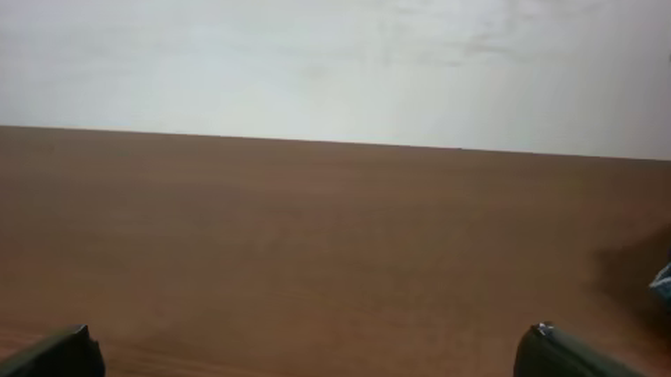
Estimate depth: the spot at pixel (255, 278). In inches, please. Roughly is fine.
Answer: 15 inches
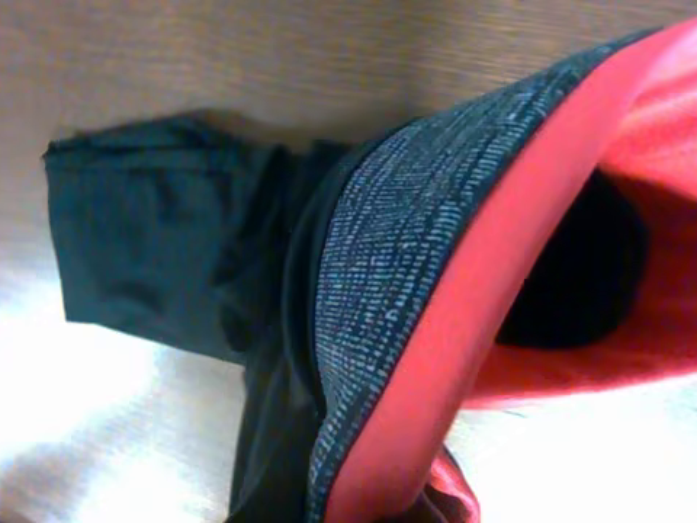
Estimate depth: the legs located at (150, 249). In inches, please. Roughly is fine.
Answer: 13 inches
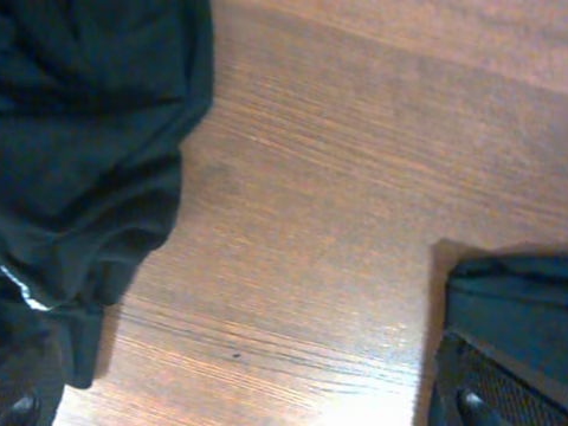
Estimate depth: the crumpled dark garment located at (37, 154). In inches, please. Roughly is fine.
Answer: 9 inches
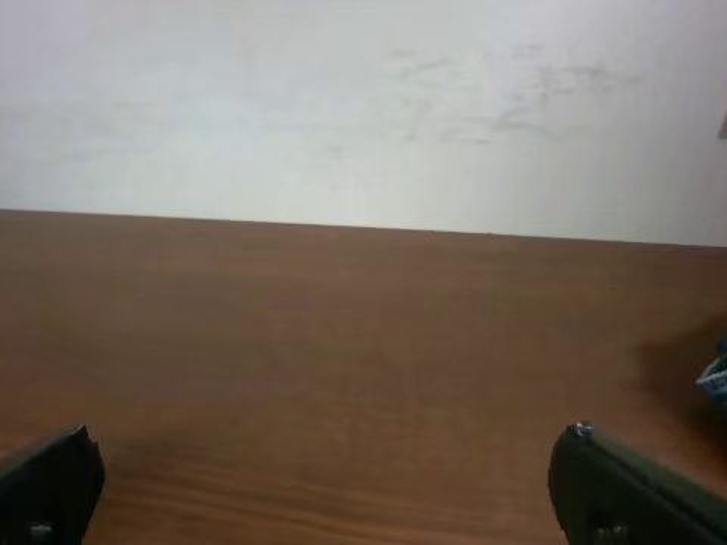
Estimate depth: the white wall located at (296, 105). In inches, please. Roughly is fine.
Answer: 22 inches
